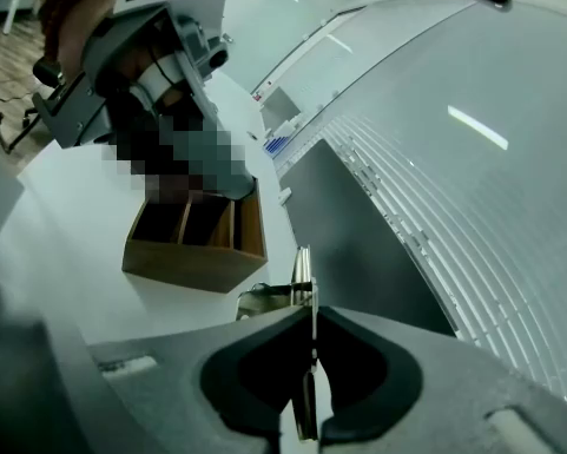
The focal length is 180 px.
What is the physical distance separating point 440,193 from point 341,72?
0.822 m

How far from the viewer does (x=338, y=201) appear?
434 millimetres

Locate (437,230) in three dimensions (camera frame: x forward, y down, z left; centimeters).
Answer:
(27.5, 1.1, -30.8)

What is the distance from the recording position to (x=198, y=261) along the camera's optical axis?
221 millimetres

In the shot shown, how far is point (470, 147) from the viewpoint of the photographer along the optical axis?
240 millimetres

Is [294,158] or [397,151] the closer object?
[397,151]

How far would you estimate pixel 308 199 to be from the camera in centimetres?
52.7

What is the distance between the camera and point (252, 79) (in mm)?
2155

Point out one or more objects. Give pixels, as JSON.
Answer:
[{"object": "container", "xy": [192, 231]}]

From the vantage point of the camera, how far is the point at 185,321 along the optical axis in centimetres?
22.8

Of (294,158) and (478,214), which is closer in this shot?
(478,214)

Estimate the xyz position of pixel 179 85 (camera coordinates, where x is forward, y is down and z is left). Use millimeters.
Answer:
(79, -77, 62)

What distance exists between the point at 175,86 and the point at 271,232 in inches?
16.60

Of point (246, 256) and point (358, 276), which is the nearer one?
point (246, 256)

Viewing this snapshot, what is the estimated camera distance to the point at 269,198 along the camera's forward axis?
23.46 inches

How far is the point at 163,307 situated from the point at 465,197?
0.559 metres

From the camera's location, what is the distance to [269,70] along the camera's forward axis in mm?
2044

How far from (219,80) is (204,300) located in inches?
57.00
